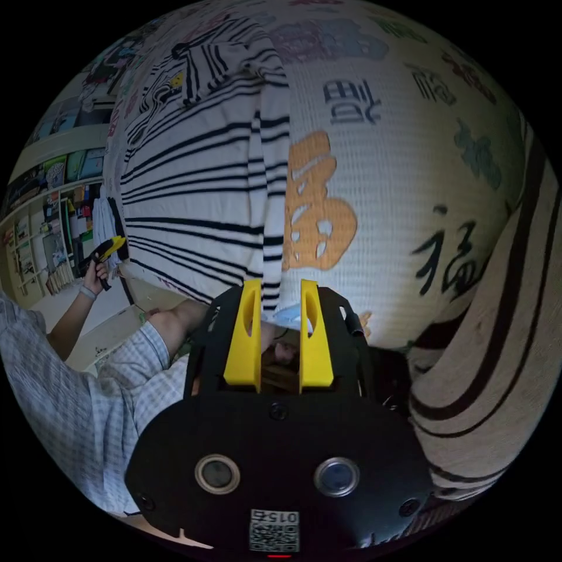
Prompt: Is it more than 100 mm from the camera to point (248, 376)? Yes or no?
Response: No.

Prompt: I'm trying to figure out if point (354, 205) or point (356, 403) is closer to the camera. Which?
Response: Point (356, 403).

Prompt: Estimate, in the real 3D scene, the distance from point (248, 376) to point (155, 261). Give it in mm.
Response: About 413 mm.

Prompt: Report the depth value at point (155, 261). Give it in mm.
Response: About 329 mm.

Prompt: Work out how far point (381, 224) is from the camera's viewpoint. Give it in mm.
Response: About 160 mm.

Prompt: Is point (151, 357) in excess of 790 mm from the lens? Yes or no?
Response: No.

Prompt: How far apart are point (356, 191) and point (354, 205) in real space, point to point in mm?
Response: About 16 mm.

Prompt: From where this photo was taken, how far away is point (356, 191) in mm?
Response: About 155 mm.

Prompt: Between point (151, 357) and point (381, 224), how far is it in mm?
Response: About 647 mm.

